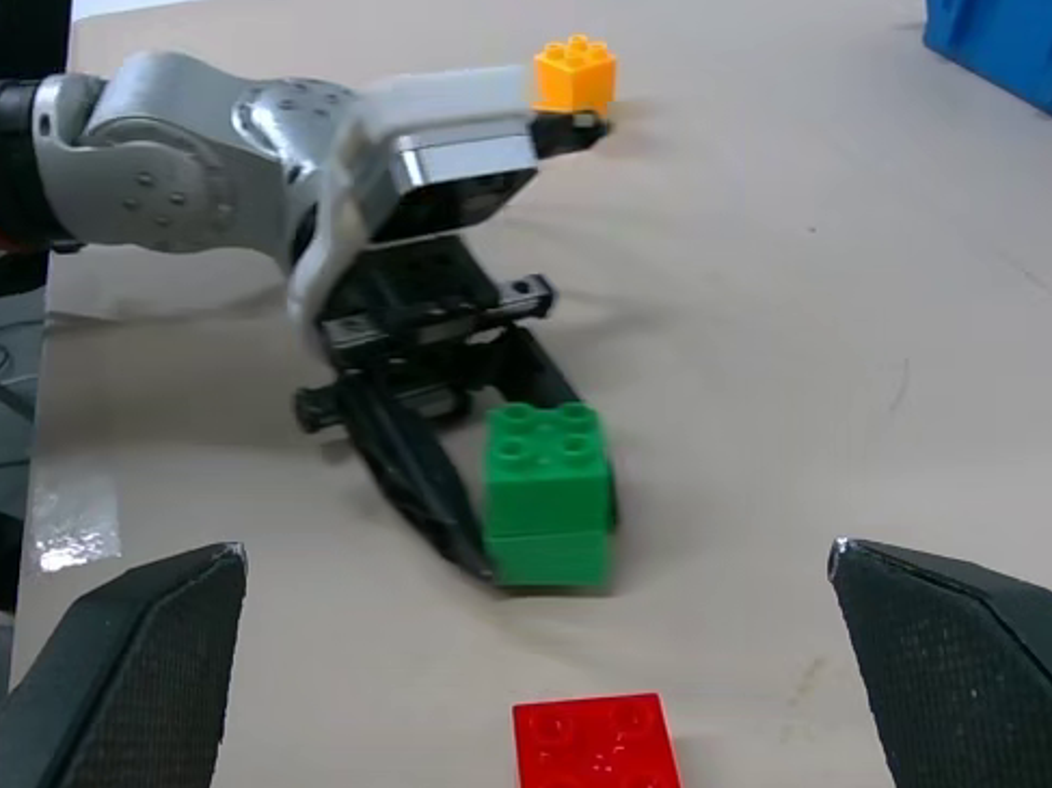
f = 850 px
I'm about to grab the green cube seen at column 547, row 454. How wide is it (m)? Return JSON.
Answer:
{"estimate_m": 0.03}
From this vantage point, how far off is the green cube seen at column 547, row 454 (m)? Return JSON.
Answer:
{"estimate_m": 0.21}
